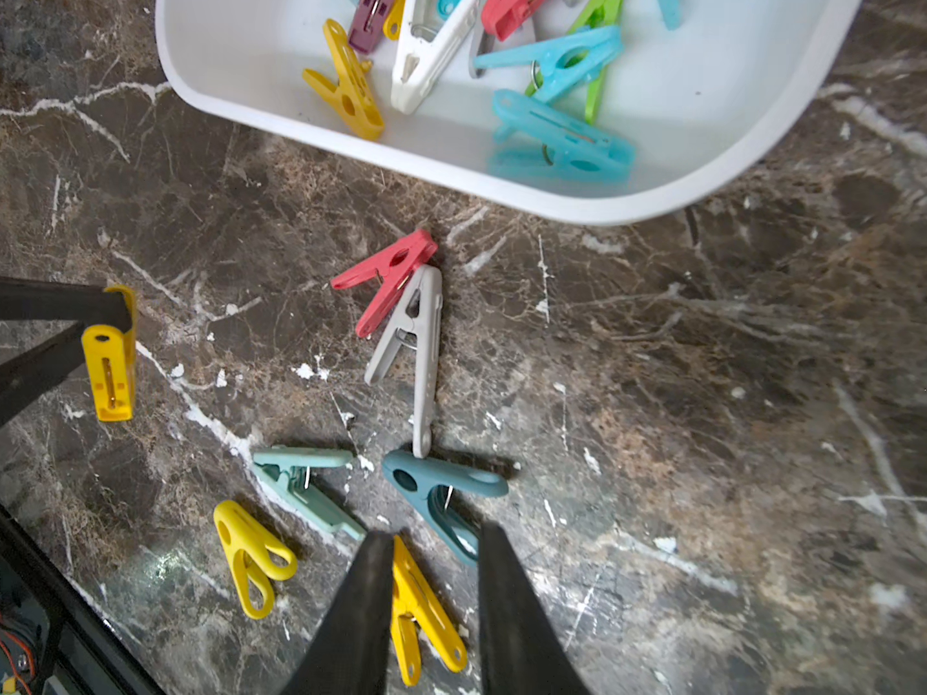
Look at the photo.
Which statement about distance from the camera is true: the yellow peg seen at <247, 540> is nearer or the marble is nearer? the marble is nearer
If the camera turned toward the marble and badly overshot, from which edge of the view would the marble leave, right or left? left
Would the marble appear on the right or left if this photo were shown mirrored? left
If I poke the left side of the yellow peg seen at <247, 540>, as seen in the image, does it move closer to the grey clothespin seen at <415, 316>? yes
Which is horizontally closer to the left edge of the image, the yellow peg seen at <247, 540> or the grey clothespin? the yellow peg
